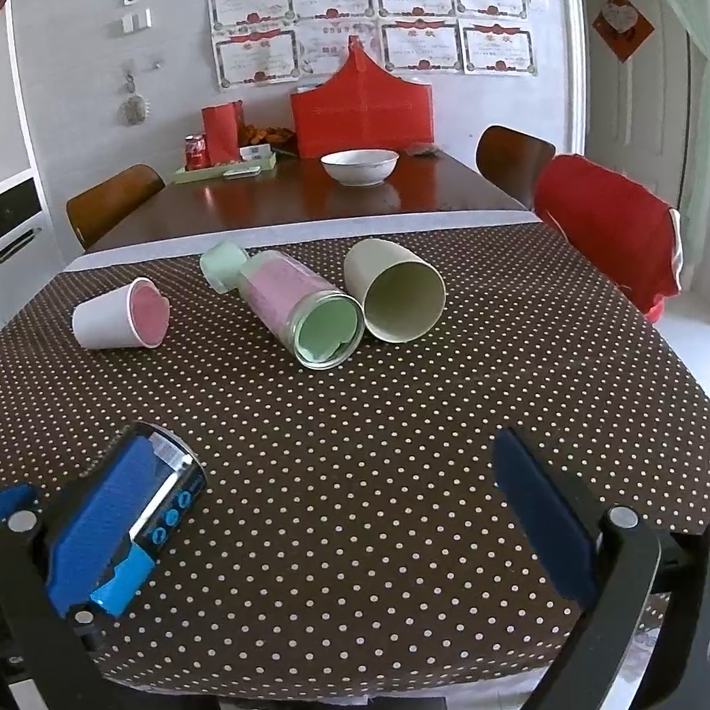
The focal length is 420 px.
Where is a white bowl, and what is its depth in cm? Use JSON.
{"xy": [360, 167], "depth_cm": 82.2}
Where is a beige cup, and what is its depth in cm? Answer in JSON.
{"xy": [397, 291], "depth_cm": 39.5}
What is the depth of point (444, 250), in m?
0.54
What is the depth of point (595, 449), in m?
0.24
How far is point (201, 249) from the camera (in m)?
0.64
